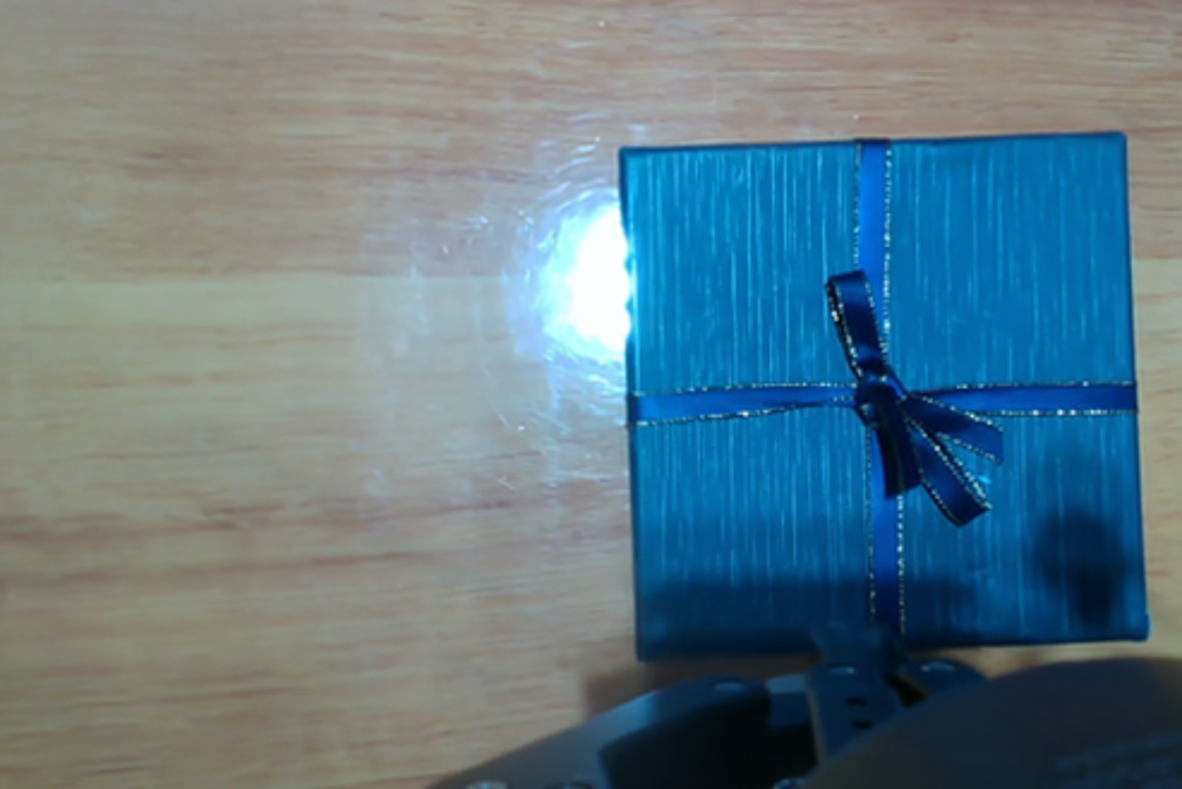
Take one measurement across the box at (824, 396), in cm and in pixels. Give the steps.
True span ≈ 14.8 cm
Edge pixels: (630, 404), (1133, 385)
Span in pixels = √((1133 − 630)² + (404 − 385)²) = 503 px
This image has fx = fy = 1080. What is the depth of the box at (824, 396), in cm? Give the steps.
Depth = focal length × true span / span in pixels = 1080 × 14.8 / 503 = 31.8 cm
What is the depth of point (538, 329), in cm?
39.2
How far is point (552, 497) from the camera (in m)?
0.39
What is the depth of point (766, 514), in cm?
31.4
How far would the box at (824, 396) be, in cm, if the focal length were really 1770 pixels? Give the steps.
Depth = focal length × true span / span in pixels = 1770 × 14.8 / 503 = 52.1 cm
